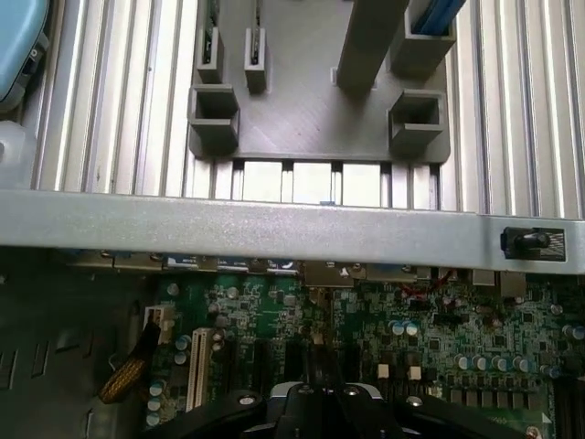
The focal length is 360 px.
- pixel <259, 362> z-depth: 0.24 m.
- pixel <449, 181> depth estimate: 0.29 m.
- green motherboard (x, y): <429, 337>
